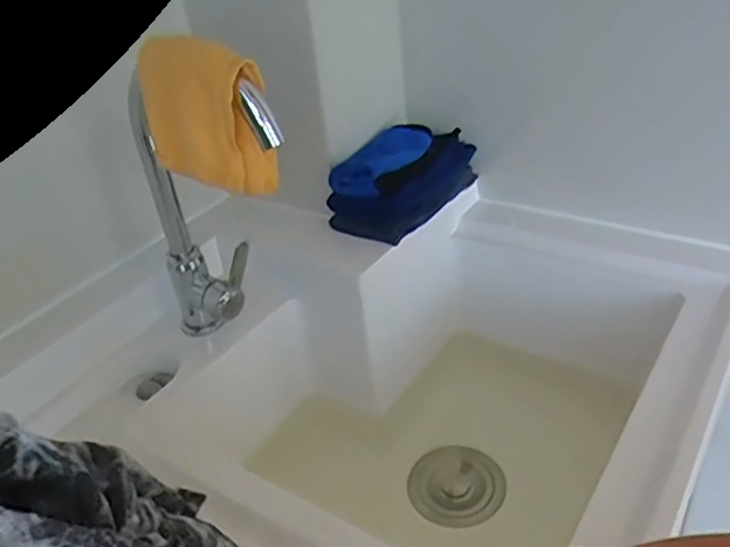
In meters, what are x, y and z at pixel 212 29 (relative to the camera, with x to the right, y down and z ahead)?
(-0.175, -0.279, 0.773)

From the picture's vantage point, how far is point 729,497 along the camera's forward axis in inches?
35.12

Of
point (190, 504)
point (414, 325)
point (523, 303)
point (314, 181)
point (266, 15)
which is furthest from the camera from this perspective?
point (414, 325)

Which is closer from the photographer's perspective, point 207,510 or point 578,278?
point 207,510

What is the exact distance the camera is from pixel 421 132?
84.2 centimetres

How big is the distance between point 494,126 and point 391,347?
14.41 inches

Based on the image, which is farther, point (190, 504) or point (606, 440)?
point (606, 440)

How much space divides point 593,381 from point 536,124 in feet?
1.073

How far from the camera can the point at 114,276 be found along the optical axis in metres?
0.780

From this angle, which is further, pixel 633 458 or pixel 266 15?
pixel 633 458

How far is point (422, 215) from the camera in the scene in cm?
79.8

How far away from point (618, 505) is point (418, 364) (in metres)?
0.333

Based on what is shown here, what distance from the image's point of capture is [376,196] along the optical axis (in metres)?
0.769

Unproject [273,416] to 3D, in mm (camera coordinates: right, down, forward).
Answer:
(-111, 173, 814)

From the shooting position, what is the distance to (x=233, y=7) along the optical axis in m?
0.747

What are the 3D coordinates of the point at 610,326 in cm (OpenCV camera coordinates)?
(31.0, 6.7, 85.3)

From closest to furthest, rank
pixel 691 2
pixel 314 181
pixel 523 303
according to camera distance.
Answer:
pixel 691 2, pixel 314 181, pixel 523 303

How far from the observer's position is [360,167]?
75.3 centimetres

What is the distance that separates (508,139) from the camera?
86.6 cm

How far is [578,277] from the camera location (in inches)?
33.02

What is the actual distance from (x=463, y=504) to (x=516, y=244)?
32.2 cm

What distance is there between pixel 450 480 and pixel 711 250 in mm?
401

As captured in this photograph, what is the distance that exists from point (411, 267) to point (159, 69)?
49.3 cm
